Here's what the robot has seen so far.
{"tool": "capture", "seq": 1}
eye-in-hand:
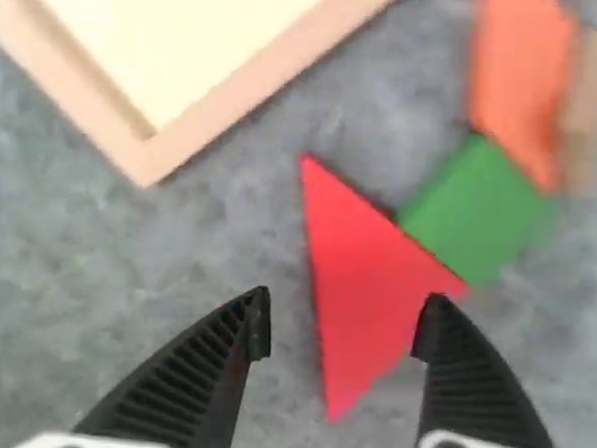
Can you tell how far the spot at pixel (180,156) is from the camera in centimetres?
12.5 centimeters
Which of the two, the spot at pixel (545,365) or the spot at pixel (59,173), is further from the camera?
The spot at pixel (545,365)
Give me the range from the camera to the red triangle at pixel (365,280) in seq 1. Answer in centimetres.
14.5 centimeters
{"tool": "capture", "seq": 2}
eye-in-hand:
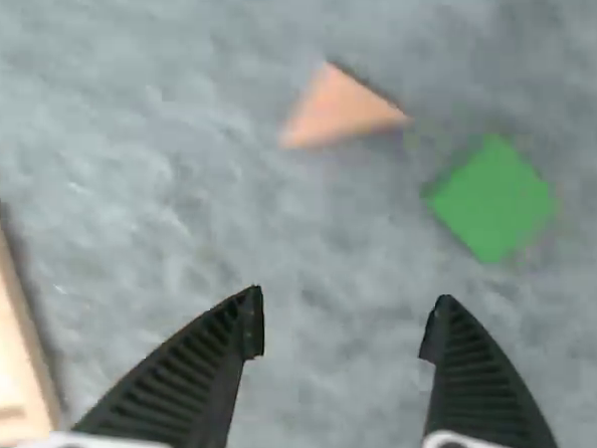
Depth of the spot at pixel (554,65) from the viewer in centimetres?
17.1 centimeters
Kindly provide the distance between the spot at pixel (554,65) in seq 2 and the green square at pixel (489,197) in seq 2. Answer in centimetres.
5.5 centimeters
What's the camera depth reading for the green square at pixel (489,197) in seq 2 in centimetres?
17.2 centimeters
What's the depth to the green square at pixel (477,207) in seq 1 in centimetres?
14.6 centimeters
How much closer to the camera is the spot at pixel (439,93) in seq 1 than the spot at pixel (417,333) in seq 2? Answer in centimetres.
5.5 centimeters
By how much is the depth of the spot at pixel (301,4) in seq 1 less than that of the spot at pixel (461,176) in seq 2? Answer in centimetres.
4.8 centimeters
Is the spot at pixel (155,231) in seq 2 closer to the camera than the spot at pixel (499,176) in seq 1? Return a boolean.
False
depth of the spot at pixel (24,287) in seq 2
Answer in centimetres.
18.6 centimeters
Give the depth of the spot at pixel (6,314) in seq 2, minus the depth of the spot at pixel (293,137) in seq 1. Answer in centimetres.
4.9 centimeters
